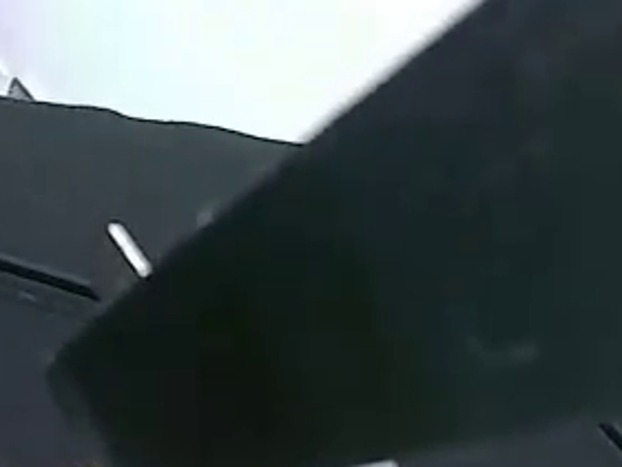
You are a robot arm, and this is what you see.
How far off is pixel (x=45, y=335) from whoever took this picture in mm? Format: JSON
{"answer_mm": 301}
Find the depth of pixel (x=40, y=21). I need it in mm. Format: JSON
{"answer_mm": 1472}
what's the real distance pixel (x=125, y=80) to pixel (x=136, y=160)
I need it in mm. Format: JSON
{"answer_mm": 913}
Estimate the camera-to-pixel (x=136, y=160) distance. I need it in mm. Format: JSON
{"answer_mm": 447}
